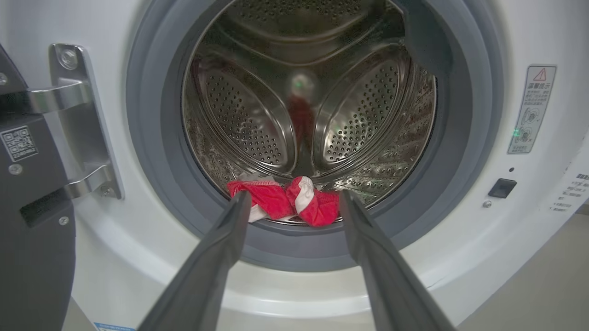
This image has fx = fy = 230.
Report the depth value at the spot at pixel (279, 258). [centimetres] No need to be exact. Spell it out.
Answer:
Twenty-eight centimetres.
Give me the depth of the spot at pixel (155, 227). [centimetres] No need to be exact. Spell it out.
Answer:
Twenty-five centimetres.
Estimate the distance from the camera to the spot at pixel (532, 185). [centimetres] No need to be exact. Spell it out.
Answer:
Twenty-two centimetres.
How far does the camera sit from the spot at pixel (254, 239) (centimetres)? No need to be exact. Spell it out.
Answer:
Twenty-nine centimetres.
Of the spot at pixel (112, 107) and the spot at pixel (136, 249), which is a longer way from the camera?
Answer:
The spot at pixel (136, 249).
